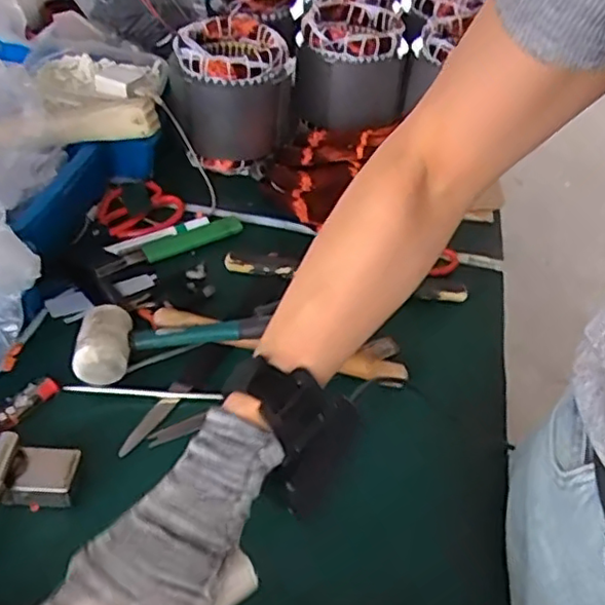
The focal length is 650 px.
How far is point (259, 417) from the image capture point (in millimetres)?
344

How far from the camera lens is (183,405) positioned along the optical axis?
0.599m

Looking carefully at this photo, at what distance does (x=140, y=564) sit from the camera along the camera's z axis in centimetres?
30.9

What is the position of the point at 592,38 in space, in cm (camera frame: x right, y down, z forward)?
(12.5, -11.4, 27.4)

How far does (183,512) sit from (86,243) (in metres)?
0.472

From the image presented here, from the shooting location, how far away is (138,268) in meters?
0.722

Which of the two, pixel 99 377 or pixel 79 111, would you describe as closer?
pixel 99 377

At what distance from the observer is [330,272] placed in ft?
1.223

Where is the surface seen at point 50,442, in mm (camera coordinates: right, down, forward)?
(-208, 115, 550)

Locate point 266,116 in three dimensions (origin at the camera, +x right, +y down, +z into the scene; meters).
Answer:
(-0.046, -0.237, 0.819)

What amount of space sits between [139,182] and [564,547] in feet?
2.082

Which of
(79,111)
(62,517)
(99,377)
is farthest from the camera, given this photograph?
(79,111)

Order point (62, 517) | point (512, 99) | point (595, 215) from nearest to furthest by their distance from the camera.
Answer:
point (512, 99) < point (62, 517) < point (595, 215)

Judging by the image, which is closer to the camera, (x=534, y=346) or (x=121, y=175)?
(x=121, y=175)

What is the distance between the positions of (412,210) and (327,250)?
0.056 meters

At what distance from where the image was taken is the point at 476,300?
714 mm

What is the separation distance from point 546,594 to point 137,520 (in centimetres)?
25.8

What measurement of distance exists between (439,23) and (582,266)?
0.934 meters

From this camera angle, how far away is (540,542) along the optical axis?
43.3 centimetres

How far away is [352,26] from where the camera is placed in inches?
35.54

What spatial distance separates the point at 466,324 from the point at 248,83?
379mm

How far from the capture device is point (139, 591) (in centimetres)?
30.6

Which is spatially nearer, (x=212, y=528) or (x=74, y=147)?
(x=212, y=528)
